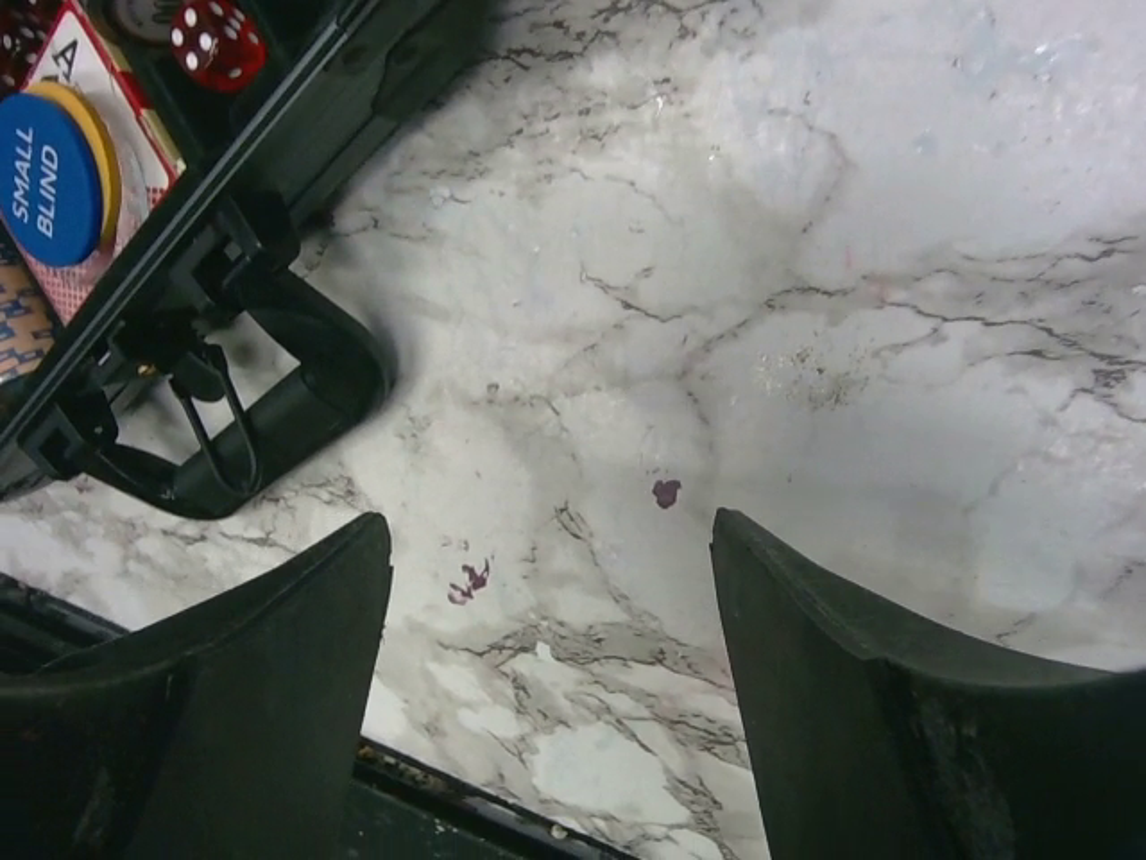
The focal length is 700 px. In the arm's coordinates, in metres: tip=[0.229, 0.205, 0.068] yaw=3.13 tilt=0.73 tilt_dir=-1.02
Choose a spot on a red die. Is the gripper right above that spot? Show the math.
Red die: pixel (221, 49)
Where the gripper would land: (645, 456)
Offset right in the image ≈ -0.112 m
Offset up in the image ≈ 0.112 m
Image right, in the arm's axes = (cos(yaw), sin(yaw)) = (cos(3.13), sin(3.13)) = (-1.000, 0.012)
Image up, in the arm's axes = (-sin(yaw), cos(yaw)) = (-0.012, -1.000)
Move = offset right × image right + offset up × image up = -0.112 × (-1.000, 0.012) + 0.112 × (-0.012, -1.000) = (0.111, -0.113) m
New position = tip + move = (0.229, 0.205) + (0.111, -0.113) = (0.340, 0.092) m
Length of the move = √(0.111² + (-0.113)²) = 0.158 m
Lined up (within 0.02 m)? 0.158 ≥ 0.02, so no
